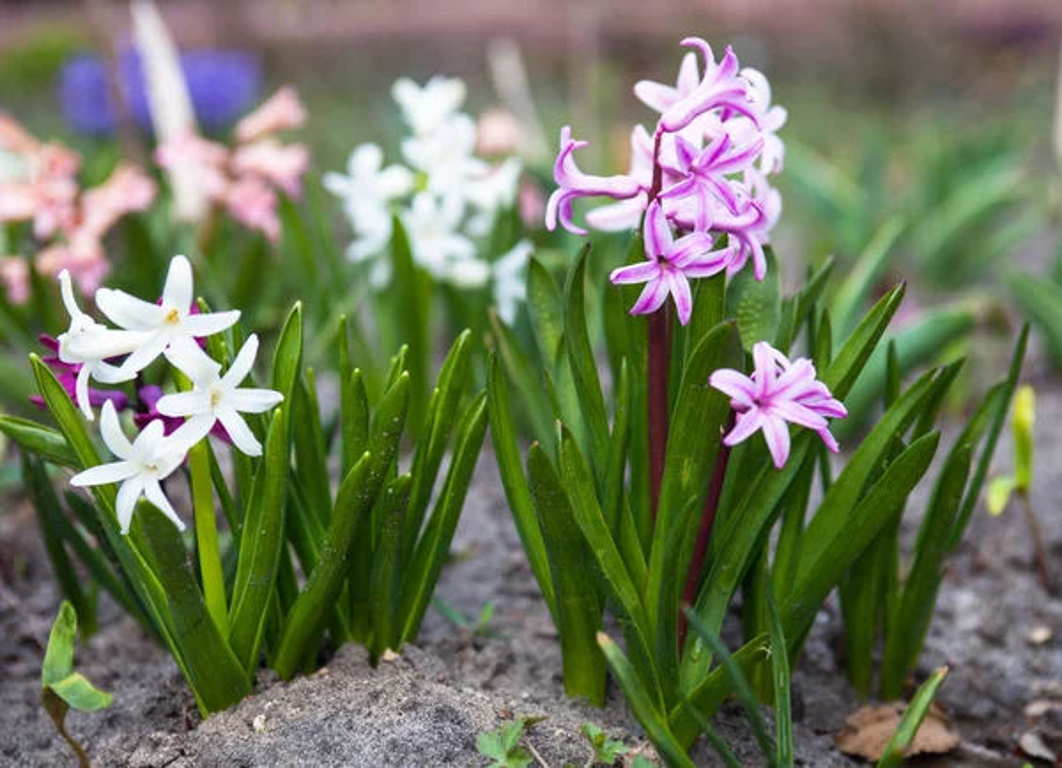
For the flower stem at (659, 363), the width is 0.9cm.
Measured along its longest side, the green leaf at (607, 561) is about 11.7cm.
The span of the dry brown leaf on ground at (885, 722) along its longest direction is 5.5cm.
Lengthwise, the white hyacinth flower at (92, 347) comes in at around 5.7cm.
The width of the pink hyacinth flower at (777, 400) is 5.0cm.
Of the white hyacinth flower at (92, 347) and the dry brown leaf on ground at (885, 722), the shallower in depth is the white hyacinth flower.
